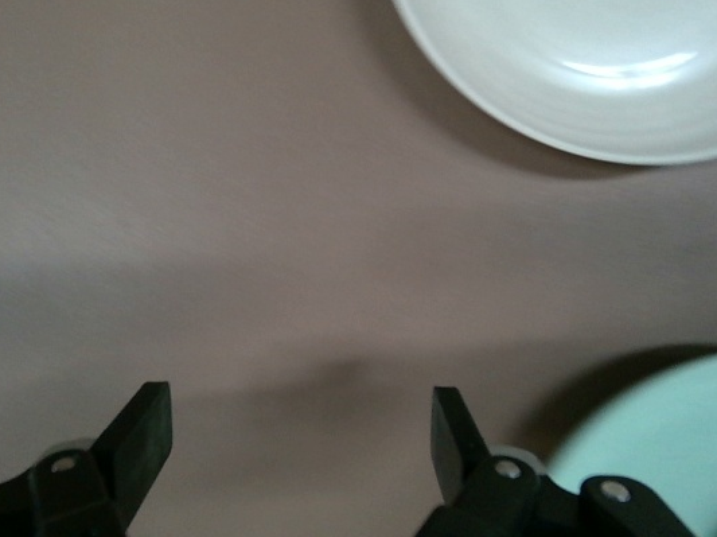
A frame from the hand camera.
<question>If the gripper were to line up with the plate at (593, 15), would it shift left or right?</question>
<answer>right</answer>
<question>Would a 0.027 m advance of the TCP along its approach vector fall short of the plate at (593, 15)? Write 1 for yes and 0 for no.</question>
<answer>1</answer>
<question>in gripper-cam coordinates, is the plate at (593, 15) an up move or a down move?</question>
<answer>up</answer>
